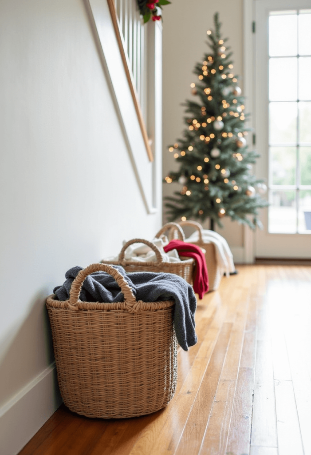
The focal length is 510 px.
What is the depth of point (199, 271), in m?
2.926
